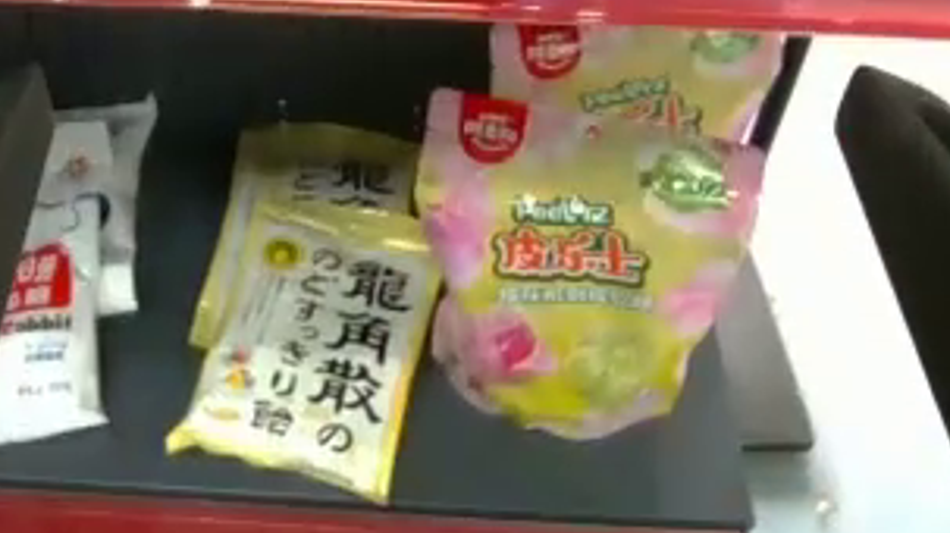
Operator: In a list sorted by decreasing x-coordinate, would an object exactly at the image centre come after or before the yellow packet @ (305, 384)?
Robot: Before
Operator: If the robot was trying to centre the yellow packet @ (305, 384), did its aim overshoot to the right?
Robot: Yes
